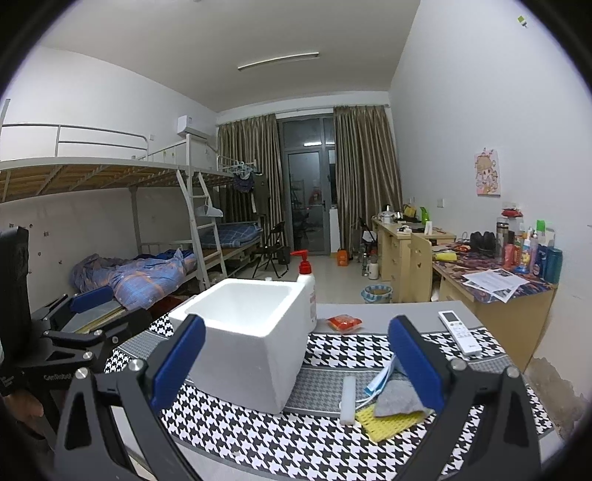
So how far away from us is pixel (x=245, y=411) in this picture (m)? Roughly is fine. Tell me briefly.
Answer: Its depth is about 0.3 m.
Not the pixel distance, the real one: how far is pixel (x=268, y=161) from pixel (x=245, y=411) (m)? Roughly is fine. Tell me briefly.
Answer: About 4.1 m apart.
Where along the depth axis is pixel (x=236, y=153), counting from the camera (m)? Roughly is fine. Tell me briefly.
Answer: Roughly 4.0 m.
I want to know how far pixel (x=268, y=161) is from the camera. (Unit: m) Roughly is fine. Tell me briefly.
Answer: 3.9 m from the camera.
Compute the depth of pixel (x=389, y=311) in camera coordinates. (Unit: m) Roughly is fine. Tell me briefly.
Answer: 0.6 m or so.
